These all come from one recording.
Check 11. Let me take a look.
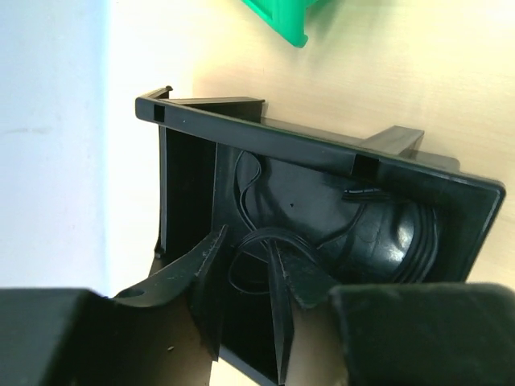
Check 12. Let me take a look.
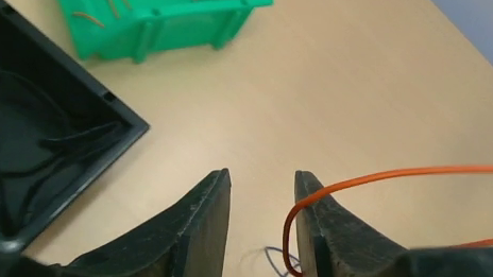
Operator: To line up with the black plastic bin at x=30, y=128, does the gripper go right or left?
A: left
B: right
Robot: A
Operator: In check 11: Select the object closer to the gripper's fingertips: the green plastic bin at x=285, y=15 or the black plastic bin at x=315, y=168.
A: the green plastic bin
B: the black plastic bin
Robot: B
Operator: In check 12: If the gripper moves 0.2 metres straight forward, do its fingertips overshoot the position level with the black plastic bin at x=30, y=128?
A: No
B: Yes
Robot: B
